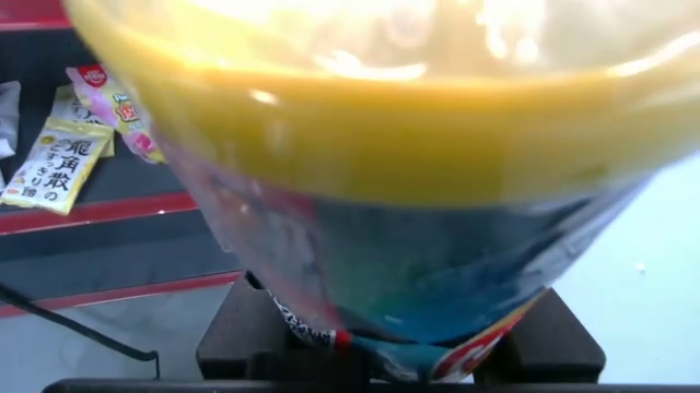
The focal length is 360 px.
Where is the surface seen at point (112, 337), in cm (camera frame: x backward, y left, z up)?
(-99.6, 66.0, -40.1)

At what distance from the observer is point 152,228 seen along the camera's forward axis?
3.353ft

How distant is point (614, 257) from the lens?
1314 millimetres

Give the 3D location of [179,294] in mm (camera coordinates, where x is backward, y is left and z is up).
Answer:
(-1058, 499, -295)

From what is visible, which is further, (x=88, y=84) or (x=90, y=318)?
(x=90, y=318)

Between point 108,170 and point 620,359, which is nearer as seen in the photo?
point 108,170

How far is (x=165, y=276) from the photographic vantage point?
97.5cm

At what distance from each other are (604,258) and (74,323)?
173.4 centimetres

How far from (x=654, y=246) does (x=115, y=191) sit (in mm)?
1741

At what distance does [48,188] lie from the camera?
0.64 metres

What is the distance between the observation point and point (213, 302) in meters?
1.05

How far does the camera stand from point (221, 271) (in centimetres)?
98.9

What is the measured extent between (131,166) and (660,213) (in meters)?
1.80

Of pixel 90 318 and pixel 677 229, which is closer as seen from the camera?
pixel 90 318

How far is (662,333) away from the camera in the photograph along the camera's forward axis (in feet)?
3.94

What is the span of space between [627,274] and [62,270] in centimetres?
181.1

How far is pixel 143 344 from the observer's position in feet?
3.27

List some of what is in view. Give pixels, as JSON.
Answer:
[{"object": "dark blue chips can", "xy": [416, 251]}]
